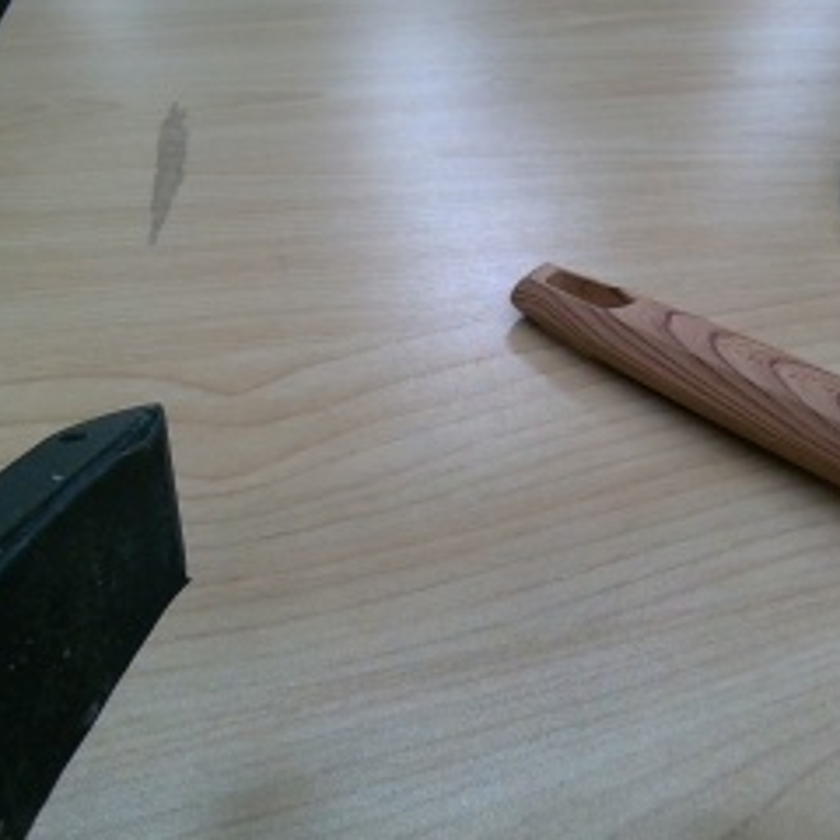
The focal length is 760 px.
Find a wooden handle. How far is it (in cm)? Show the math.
Pixel: (827, 425)
Opposite edges: (716, 421), (755, 343)
Size in pixels = sqrt((755 - 716)^2 + (421 - 343)^2) = 87 px
Physical size ≈ 1.8 cm
Depth = focal length * physical size / size in pixels = 760 * 1.8 / 87 = 15.7 cm
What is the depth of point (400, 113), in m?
0.275
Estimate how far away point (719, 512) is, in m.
0.153
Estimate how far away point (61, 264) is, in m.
0.200
